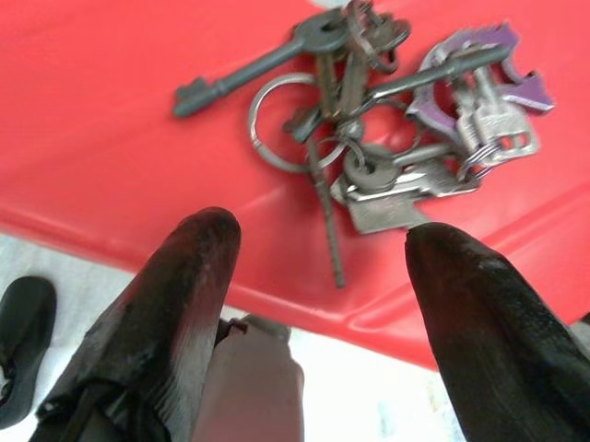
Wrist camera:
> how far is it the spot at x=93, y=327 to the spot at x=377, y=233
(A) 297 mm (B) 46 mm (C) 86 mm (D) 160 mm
C
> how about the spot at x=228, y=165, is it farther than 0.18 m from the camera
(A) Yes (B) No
B
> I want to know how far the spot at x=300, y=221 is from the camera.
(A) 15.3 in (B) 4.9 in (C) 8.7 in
B
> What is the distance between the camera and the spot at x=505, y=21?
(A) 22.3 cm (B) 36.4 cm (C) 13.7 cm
C
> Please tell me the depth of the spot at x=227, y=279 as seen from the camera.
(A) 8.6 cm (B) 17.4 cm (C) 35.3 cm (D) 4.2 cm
A
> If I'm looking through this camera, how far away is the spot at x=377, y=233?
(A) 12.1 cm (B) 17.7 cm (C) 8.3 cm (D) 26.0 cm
A
